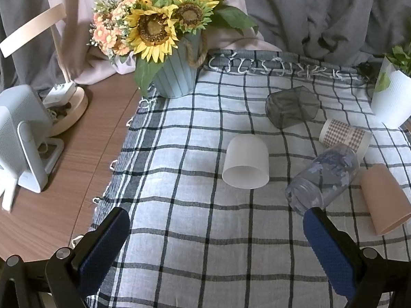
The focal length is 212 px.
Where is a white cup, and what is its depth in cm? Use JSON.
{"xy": [246, 161], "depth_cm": 28.3}
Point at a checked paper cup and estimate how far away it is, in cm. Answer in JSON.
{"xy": [344, 136], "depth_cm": 32.1}
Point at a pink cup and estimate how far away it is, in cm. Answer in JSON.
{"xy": [386, 199], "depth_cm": 23.7}
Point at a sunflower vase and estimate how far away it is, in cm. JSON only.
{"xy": [174, 77], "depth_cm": 42.5}
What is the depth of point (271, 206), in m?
0.305
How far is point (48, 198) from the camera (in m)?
0.318
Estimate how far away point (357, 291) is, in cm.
4.6
